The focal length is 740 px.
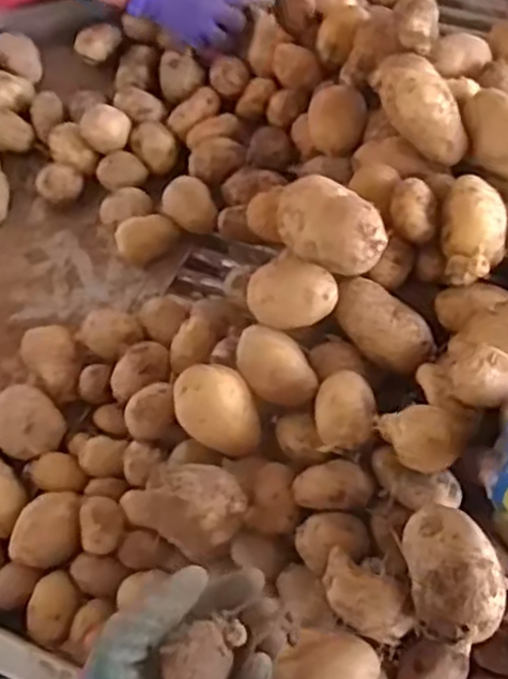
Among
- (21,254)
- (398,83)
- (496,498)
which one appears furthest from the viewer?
(21,254)

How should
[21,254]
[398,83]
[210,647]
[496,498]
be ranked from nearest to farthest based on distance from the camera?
[210,647] < [496,498] < [398,83] < [21,254]

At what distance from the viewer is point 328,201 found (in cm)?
66.2

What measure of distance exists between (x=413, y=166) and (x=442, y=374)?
245 millimetres

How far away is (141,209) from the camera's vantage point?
0.894m

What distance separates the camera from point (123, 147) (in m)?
0.929

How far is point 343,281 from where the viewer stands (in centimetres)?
67.4

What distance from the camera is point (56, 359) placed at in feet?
2.575

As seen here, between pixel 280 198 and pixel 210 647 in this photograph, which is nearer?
pixel 210 647

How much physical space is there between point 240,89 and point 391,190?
32.5 centimetres

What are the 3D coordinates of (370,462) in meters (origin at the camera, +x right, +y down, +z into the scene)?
(0.101, 0.106, 0.620)

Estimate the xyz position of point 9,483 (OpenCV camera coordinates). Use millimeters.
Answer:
(-222, 137, 731)

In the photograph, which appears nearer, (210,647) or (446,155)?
(210,647)

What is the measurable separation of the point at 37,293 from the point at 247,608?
0.545 m

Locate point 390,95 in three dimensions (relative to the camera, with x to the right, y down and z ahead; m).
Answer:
(0.136, -0.236, 0.718)

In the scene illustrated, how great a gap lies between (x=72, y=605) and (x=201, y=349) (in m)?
0.257

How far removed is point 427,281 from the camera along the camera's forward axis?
70.1 centimetres

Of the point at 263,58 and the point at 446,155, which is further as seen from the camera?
the point at 263,58

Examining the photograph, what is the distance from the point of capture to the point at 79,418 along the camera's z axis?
30.71 inches

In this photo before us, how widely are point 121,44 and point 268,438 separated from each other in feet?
2.037

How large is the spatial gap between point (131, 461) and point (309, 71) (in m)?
0.523

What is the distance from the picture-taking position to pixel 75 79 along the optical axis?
106.0cm

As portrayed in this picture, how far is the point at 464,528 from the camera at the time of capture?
1.766 feet
